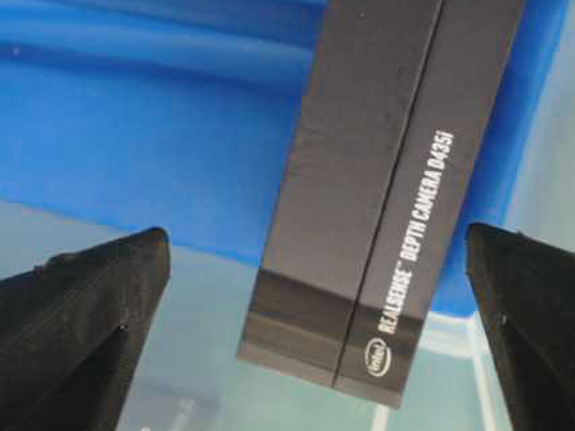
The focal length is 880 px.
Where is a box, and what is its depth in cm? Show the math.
Pixel: (399, 138)
Edges: (299, 117), (473, 167)
Size in pixels = sqrt((473 - 299)^2 + (167 - 117)^2) = 181 px
Physical size ≈ 5.0 cm
Depth = focal length * physical size / size in pixels = 880 * 5.0 / 181 = 24.3 cm
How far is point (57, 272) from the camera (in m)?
0.124
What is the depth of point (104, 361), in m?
0.135
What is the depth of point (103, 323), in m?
0.132
